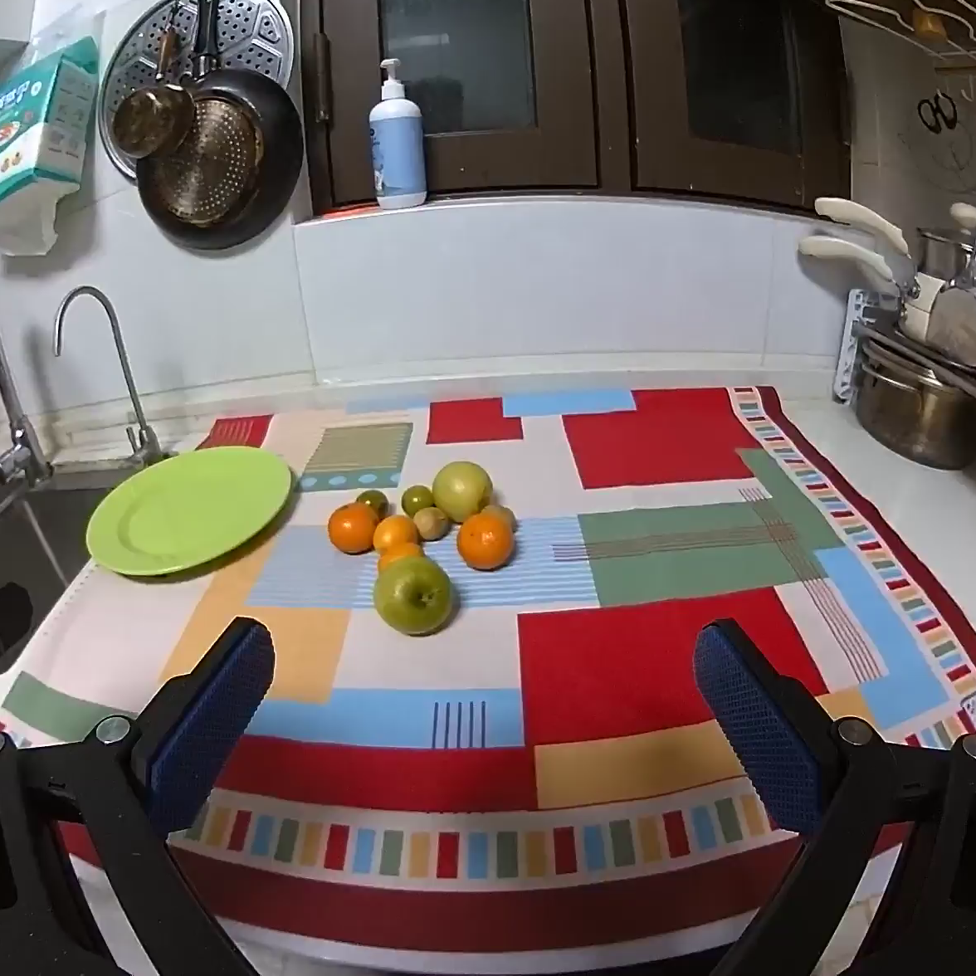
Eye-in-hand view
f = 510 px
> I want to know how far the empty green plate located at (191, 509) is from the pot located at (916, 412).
80.2cm.
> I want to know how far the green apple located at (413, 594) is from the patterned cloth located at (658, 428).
35.8cm.
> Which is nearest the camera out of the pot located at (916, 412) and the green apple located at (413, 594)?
The green apple.
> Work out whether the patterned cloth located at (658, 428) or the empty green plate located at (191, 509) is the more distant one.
The patterned cloth.
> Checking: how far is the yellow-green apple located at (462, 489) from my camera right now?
40.3cm.
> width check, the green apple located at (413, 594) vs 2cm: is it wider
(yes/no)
Yes.
